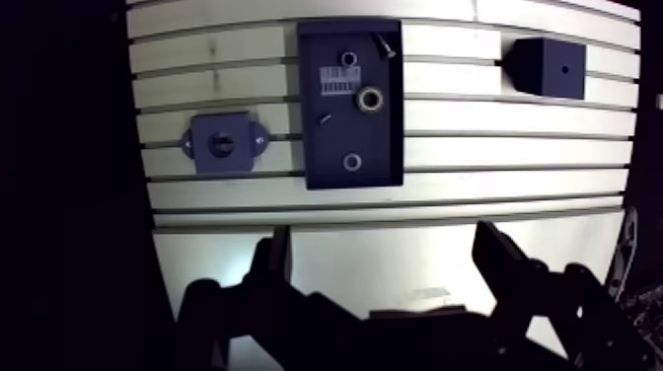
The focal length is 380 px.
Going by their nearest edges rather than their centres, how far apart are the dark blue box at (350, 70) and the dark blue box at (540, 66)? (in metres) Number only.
0.152
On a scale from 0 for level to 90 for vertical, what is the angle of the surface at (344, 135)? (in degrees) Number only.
1
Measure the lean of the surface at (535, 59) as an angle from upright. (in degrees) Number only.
7
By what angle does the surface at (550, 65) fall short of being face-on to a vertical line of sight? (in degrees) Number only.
2
